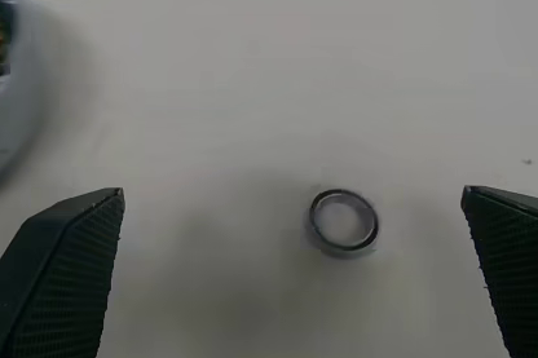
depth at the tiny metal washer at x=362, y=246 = 0.133 m.
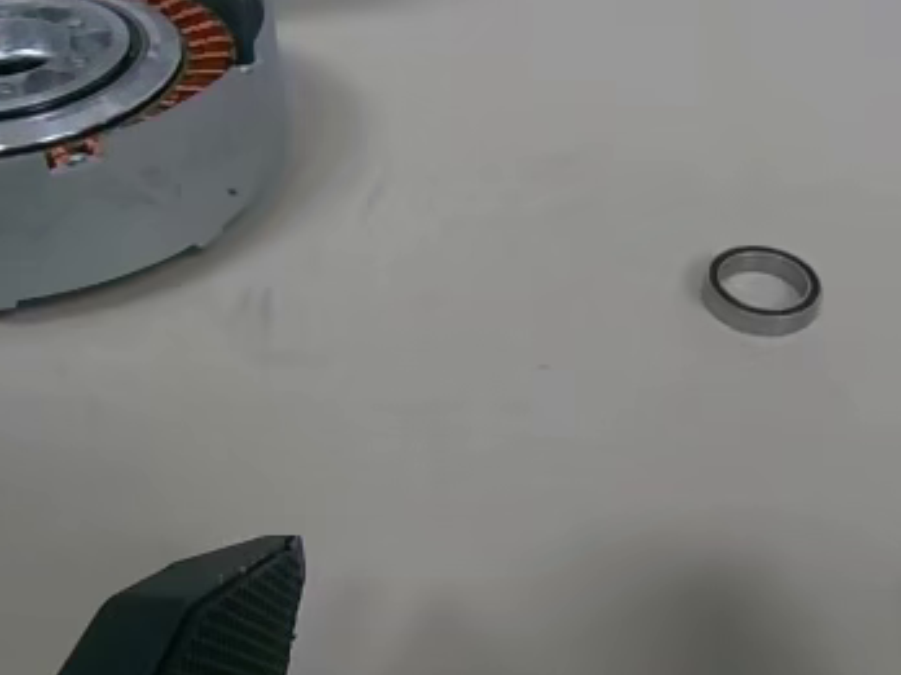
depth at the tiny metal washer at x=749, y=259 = 0.185 m.
